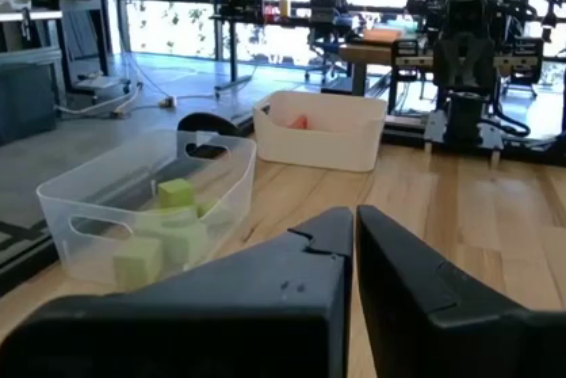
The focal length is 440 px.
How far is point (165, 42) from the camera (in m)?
4.659
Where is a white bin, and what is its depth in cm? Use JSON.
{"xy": [340, 140], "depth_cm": 62.3}
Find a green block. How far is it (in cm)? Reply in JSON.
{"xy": [138, 259], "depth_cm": 35.7}
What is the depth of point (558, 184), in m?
0.622
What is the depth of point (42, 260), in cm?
39.3
